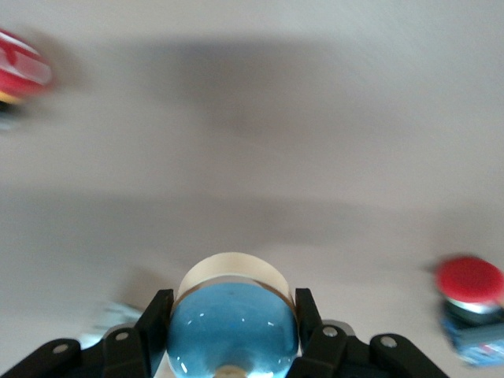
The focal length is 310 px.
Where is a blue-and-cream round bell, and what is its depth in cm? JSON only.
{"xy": [231, 323], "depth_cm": 11.5}
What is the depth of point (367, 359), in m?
0.10
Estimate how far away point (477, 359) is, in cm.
21.4
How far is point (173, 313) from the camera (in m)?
0.13
